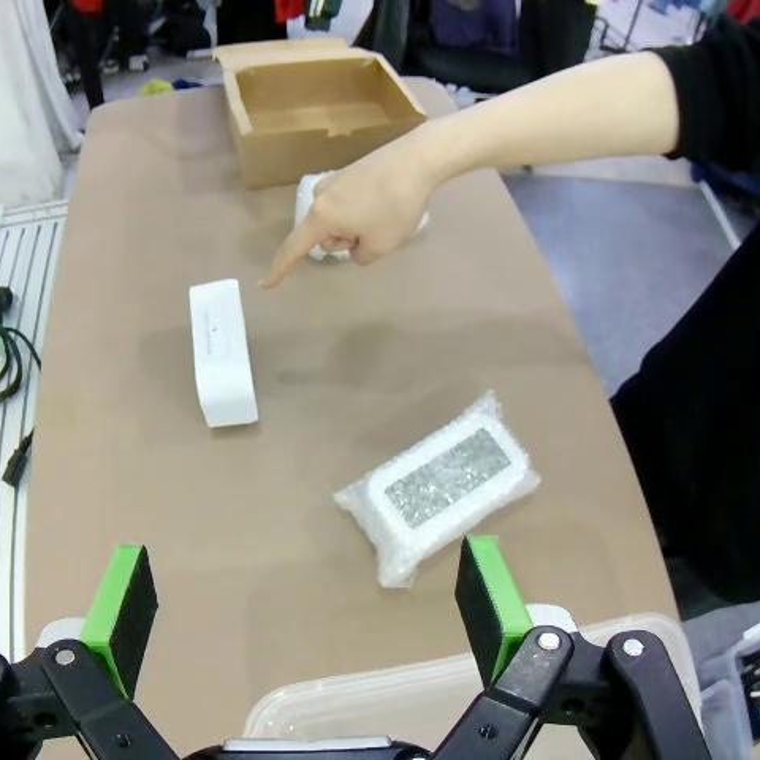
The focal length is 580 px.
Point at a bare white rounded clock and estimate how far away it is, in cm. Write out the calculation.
Position in the image: (220, 353)
Opposite edges: (193, 358), (248, 350)
Size in pixels = √((248 - 193)² + (358 - 350)²) = 56 px
Real size ≈ 4.9 cm
Depth = focal length × real size / size in pixels = 580 × 4.9 / 56 = 50.8 cm
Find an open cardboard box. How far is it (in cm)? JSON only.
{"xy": [315, 108], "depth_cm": 82.0}
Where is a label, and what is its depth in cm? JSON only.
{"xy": [437, 490], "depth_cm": 45.1}
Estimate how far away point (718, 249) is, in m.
2.028
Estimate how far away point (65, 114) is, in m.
1.990
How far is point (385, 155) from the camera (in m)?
0.412
